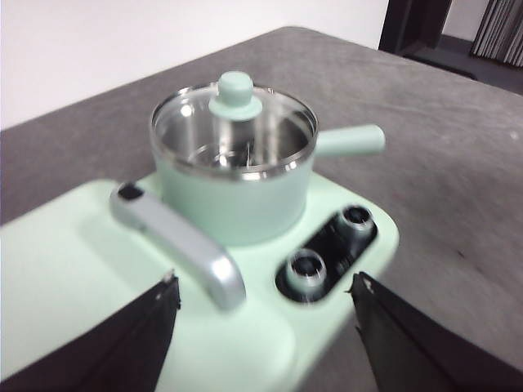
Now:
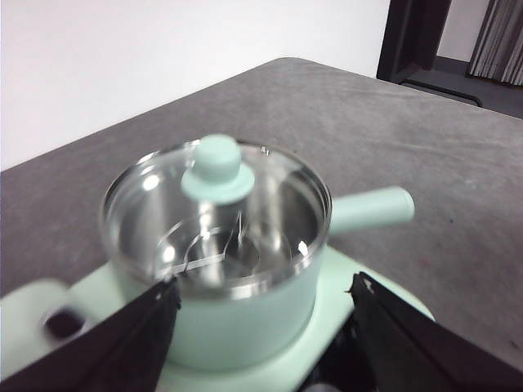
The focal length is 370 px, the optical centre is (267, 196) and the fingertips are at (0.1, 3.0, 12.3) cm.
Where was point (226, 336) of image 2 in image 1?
[238, 213]
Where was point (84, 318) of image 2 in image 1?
[144, 190]
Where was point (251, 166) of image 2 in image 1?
[260, 98]
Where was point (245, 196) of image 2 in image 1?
[255, 118]
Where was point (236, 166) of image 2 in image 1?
[249, 94]
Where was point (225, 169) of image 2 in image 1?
[241, 95]
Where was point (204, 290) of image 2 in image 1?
[223, 173]
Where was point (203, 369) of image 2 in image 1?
[221, 242]
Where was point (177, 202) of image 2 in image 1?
[204, 130]
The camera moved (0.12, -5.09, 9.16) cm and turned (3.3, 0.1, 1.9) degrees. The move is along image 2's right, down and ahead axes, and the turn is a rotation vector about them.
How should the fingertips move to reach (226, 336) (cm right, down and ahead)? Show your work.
Match in image 1: (238, 213)
Lens distortion: small
Without the rotation = (238, 213) rotated by (-3.3, -0.1, -1.9) degrees = (238, 235)
Disparity in y = 235 - 336 = -101 px
Pixels from centre = 235 - 196 = 39 px
Depth = (focal length * move down - pixels from centre * move ahead) / disparity = (370 * (-5.09) - 39 * 9.16) / (-101) = (-1883.3 - 357.24) / (-101) = -2240.54 / (-101) = 22.2 cm
Right of the camera = (x - centre x) * depth / focal length = (226 - 267) * 22.2 / 370 = -2.5 cm
Down from the camera = (y - centre y) * depth / focal length = (336 - 196) * 22.2 / 370 = 8.4 cm
Offset = (right, down, depth) - fingertips = (-2.5, 8.4, 22.2) - (0.1, 3.0, 12.3) = (-2.6, 5.4, 9.9) cm
If I closed now, would that point be between the fingertips? no
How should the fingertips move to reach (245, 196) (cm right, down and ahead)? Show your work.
Match in image 1: (255, 118)
Lens distortion: small
Without the rotation = (255, 118) rotated by (-3.3, -0.1, -1.9) degrees = (252, 140)
Disparity in y = 140 - 196 = -56 px
Pixels from centre = 140 - 196 = -56 px
Depth = (focal length * move down - pixels from centre * move ahead) / disparity = (370 * (-5.09) - (-56) * 9.16) / (-56) = (-1883.3 - (-512.96)) / (-56) = -1370.34 / (-56) = 24.5 cm
Right of the camera = (x - centre x) * depth / focal length = (245 - 267) * 24.5 / 370 = -1.5 cm
Down from the camera = (y - centre y) * depth / focal length = (196 - 196) * 24.5 / 370 = 0.0 cm
Offset = (right, down, depth) - fingertips = (-1.5, 0.0, 24.5) - (0.1, 3.0, 12.3) = (-1.6, -3.0, 12.2) cm
If I closed now, would that point be between the fingertips? no
